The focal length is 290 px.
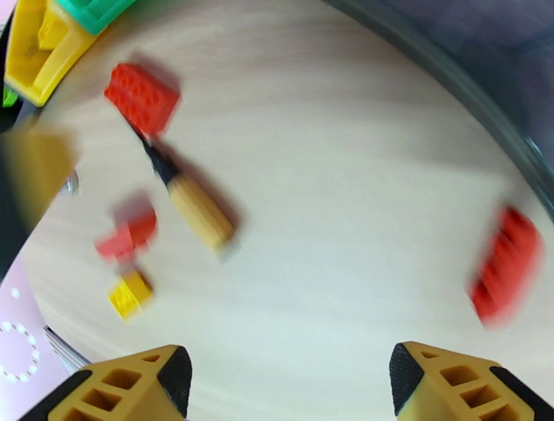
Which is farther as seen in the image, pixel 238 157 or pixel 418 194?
pixel 238 157

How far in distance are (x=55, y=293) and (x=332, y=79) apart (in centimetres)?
51.5

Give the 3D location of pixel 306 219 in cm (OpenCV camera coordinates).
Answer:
(1.2, 0.1, 17.7)

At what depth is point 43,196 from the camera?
0.072 meters

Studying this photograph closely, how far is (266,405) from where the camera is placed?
24.6 centimetres

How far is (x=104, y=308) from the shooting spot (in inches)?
11.53

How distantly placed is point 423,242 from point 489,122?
8.3cm

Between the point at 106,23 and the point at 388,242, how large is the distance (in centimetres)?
25.8

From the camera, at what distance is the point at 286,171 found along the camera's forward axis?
0.172 meters

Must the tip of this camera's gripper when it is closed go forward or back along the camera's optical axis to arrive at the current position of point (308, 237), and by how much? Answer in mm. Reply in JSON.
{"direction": "forward", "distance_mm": 90}

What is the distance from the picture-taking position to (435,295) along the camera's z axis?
164mm

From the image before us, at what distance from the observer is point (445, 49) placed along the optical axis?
122 mm

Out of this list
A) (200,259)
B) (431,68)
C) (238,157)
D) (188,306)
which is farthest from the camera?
(188,306)

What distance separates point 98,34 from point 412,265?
287mm

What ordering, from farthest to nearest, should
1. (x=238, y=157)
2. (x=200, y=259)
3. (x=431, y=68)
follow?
1. (x=200, y=259)
2. (x=238, y=157)
3. (x=431, y=68)

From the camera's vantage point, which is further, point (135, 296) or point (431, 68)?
point (135, 296)

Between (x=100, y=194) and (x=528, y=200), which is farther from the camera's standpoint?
(x=100, y=194)

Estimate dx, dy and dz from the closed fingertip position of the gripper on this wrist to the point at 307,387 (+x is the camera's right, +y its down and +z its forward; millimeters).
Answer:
(16, 97, 130)

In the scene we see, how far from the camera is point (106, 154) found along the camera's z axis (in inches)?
8.59

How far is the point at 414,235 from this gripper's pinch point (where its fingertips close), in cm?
10.7

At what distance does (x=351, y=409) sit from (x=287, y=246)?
0.550 ft

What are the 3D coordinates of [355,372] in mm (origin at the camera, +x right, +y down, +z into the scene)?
(54, 120, 200)

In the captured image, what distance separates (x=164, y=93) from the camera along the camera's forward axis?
0.169 m

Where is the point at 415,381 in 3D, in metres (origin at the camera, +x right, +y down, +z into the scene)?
(0.039, 0.049, 0.070)

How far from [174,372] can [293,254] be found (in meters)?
0.119

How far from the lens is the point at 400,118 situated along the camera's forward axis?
0.468 ft

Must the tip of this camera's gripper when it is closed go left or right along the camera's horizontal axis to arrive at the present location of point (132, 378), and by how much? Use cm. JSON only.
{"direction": "left", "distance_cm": 4.9}
